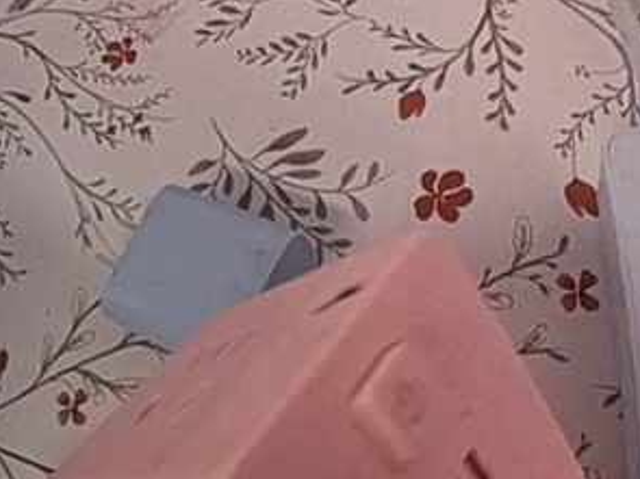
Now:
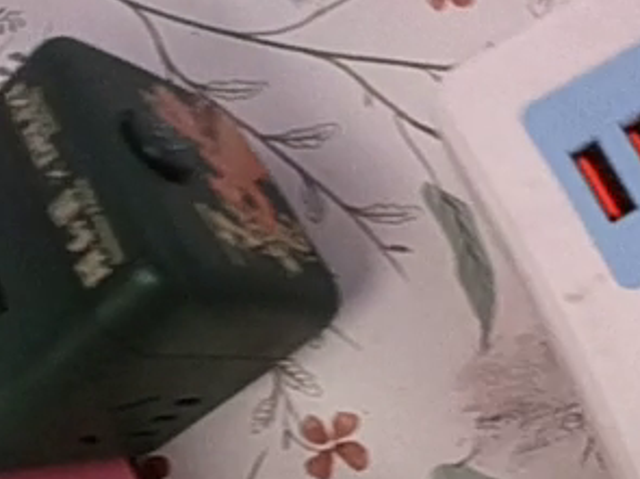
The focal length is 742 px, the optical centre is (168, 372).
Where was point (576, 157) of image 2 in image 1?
out of view
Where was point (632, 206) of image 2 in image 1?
out of view
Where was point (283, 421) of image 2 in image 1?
out of view
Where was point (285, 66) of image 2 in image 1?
out of view
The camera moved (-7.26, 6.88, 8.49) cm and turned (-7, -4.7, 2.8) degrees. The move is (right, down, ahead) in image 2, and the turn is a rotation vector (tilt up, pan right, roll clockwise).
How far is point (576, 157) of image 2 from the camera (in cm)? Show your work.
Same point in image 1: out of view, so can't triangulate
Estimated depth ≈ 10.0 cm
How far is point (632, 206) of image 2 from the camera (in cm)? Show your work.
Same point in image 1: out of view, so can't triangulate
Estimated depth ≈ 9.5 cm
